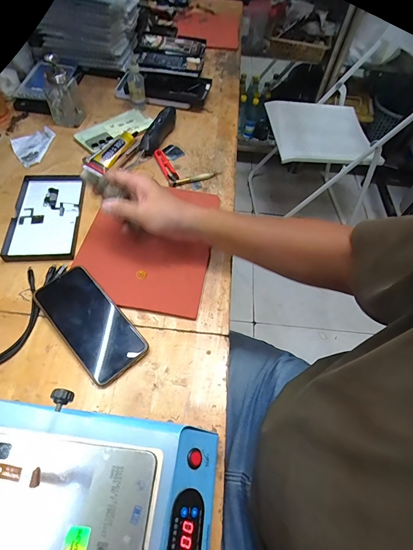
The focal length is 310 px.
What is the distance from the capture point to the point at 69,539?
202 millimetres

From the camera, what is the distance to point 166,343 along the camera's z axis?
42.0cm

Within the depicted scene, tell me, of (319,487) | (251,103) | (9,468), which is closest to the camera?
(9,468)

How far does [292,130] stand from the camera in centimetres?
104.6

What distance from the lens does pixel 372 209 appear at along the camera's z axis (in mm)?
1396

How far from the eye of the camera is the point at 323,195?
1384 mm

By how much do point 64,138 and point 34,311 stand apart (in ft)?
1.228

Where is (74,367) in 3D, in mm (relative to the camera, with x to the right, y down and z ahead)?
(-167, 117, 393)

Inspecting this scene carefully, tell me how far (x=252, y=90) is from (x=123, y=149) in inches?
41.39

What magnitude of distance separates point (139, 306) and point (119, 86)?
52.1cm

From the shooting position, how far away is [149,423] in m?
0.298

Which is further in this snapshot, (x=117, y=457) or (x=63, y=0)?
(x=63, y=0)

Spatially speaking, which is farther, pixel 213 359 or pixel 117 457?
pixel 213 359

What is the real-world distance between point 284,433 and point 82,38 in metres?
0.843

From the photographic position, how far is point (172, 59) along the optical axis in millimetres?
709

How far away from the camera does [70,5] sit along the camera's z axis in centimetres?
62.7

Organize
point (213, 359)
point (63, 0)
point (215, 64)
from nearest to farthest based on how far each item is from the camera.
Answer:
point (213, 359), point (63, 0), point (215, 64)

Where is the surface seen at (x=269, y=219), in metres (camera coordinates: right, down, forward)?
(0.086, -0.076, 0.426)

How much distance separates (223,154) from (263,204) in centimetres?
86.9

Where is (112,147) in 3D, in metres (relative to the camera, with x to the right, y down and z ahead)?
(-0.178, -0.240, 0.584)

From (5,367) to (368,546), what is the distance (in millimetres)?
417

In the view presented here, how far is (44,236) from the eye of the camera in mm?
491
